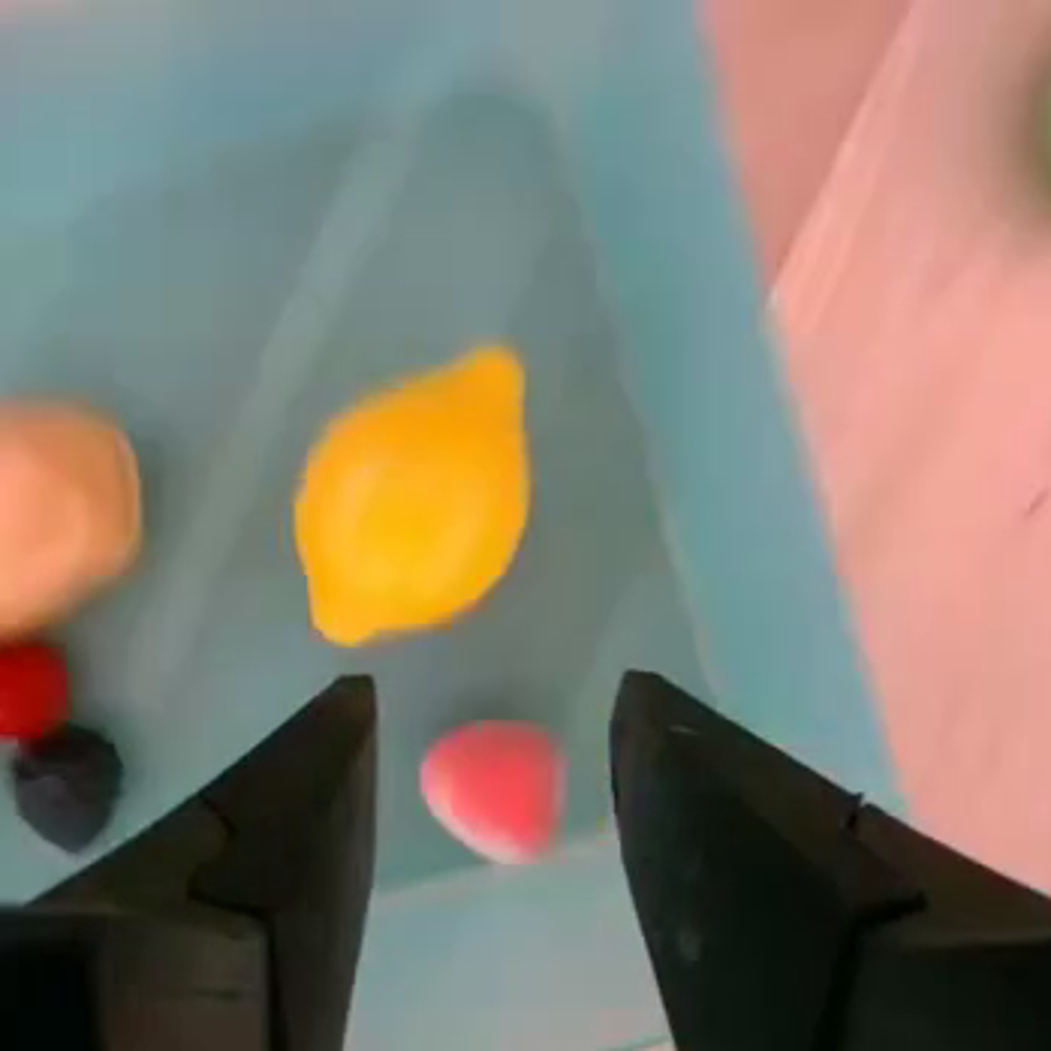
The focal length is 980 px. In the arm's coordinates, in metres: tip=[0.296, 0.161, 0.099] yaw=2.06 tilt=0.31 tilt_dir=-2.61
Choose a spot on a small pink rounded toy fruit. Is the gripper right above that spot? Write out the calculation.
Small pink rounded toy fruit: pixel (495, 763)
Where the gripper would land: (468, 615)
Offset right in the image ≈ 0.005 m
Offset up in the image ≈ -0.030 m
Image right, in the arm's axes = (cos(yaw), sin(yaw)) = (cos(2.06), sin(2.06)) = (-0.470, 0.883)
Image up, in the arm's axes = (-sin(yaw), cos(yaw)) = (-0.883, -0.470)
Move = offset right * image right + offset up * image up = 0.005 * (-0.470, 0.883) + (-0.030) * (-0.883, -0.470) = (0.024, 0.019) m
Goal = tip + move = (0.296, 0.161) + (0.024, 0.019) = (0.320, 0.180) m
Distance to move = sqrt(0.024^2 + 0.019^2) = 0.031 m
Lined up (within 0.02 m)? 0.031 >= 0.02, so no
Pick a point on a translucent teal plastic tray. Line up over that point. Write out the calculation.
Translucent teal plastic tray: pixel (185, 209)
Where the gripper would land: (468, 615)
Offset right in the image ≈ -0.061 m
Offset up in the image ≈ 0.088 m
Image right, in the arm's axes = (cos(yaw), sin(yaw)) = (cos(2.06), sin(2.06)) = (-0.470, 0.883)
Image up, in the arm's axes = (-sin(yaw), cos(yaw)) = (-0.883, -0.470)
Move = offset right * image right + offset up * image up = -0.061 * (-0.470, 0.883) + 0.088 * (-0.883, -0.470) = (-0.049, -0.095) m
Goal = tip + move = (0.296, 0.161) + (-0.049, -0.095) = (0.247, 0.066) m
Distance to move = sqrt((-0.049)^2 + (-0.095)^2) = 0.107 m
Lined up before moving (within 0.02 m)? 0.107 >= 0.02, so no
